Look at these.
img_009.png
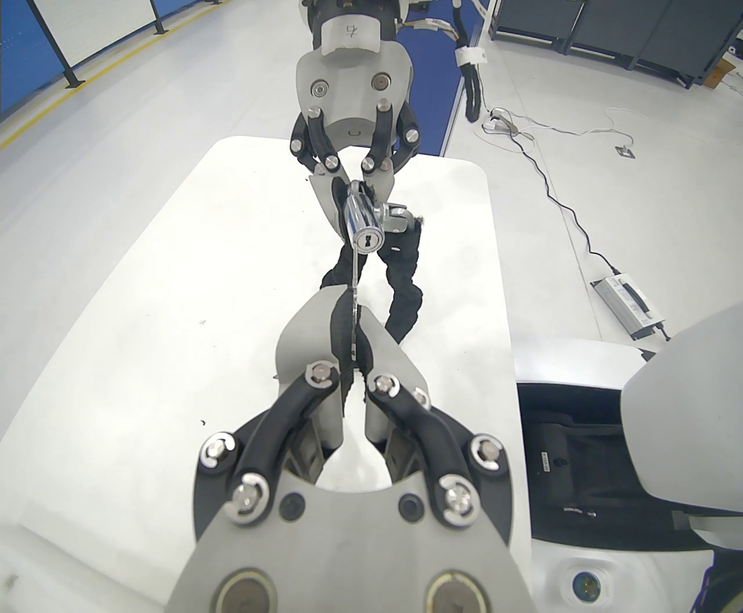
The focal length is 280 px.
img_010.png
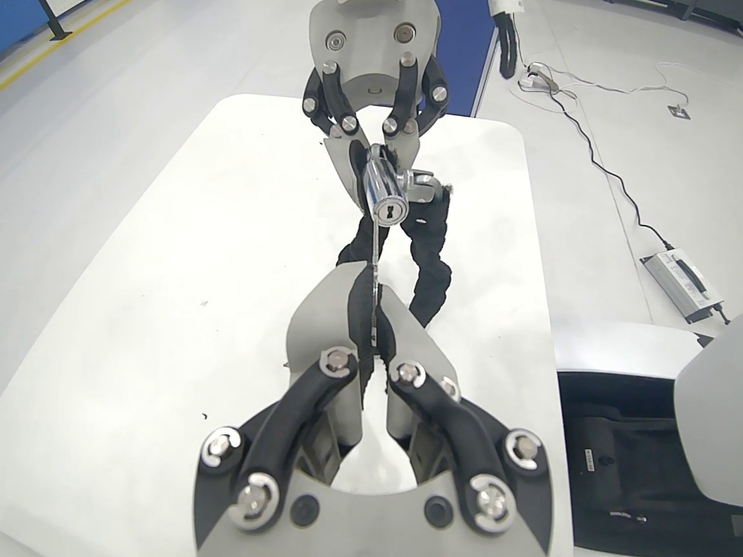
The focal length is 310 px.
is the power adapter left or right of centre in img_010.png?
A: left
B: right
B

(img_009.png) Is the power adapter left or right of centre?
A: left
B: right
B

